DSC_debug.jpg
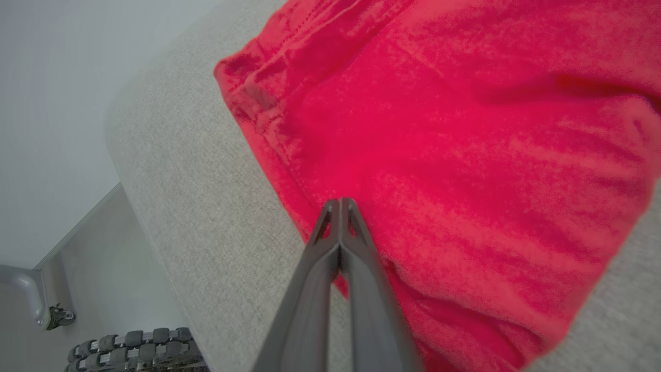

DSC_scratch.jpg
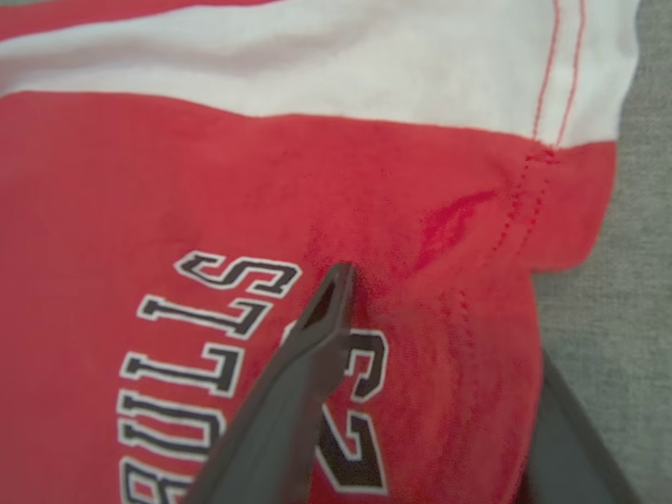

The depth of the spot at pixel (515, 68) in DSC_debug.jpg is 9.6 cm.
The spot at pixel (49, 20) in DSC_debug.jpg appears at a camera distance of 46.1 cm.
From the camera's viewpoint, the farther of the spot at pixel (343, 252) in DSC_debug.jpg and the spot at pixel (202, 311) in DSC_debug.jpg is the spot at pixel (202, 311) in DSC_debug.jpg.
